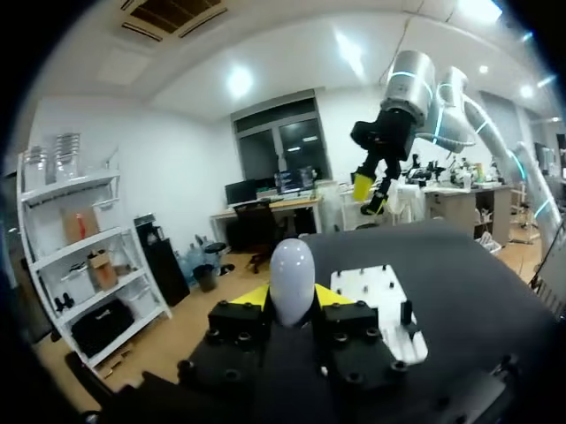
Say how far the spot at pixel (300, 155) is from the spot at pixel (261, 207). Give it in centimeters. 153.2 cm
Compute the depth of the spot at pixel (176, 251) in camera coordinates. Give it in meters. 2.057 m
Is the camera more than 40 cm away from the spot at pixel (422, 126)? Nope
